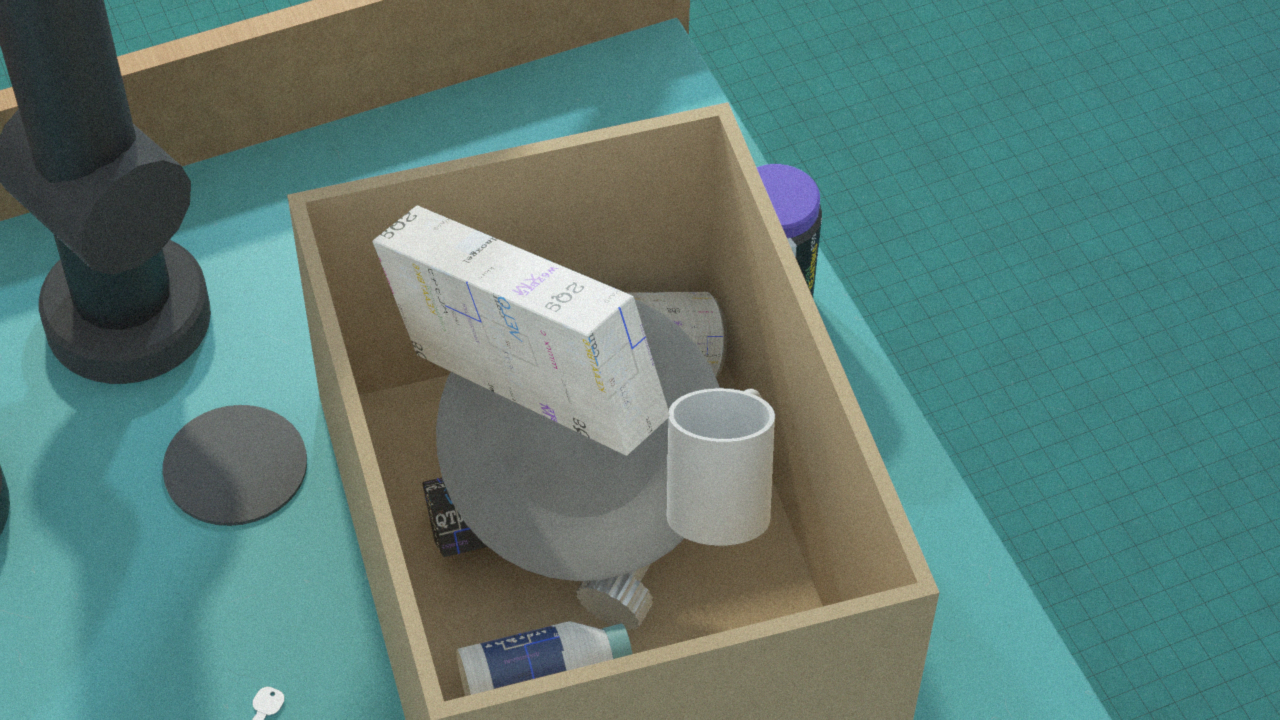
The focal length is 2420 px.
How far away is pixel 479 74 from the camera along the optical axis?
6.353ft

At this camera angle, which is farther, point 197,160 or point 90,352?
point 197,160

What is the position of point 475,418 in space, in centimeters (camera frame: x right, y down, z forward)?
(-10.8, 3.8, 159.2)

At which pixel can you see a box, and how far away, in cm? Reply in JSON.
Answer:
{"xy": [524, 328], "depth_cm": 144.9}

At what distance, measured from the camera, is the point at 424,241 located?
150.7cm

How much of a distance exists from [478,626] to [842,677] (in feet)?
0.969

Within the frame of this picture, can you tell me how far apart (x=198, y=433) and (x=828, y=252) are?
121.6 cm

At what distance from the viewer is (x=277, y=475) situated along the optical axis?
66.88 inches

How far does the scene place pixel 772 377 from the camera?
163.4 cm

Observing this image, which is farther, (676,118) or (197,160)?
(197,160)

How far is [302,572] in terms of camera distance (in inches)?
65.18

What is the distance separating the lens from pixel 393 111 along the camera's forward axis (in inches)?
75.39

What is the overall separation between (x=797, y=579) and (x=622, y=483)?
0.146 metres

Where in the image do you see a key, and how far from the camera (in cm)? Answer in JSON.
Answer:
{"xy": [267, 703], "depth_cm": 159.1}

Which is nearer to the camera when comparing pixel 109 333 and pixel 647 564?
pixel 647 564

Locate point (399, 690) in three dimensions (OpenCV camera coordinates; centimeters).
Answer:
(-15.7, 21.6, 158.1)

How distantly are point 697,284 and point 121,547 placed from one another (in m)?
0.447

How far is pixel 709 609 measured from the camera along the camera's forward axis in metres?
1.638

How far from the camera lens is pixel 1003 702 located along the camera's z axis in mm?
1601
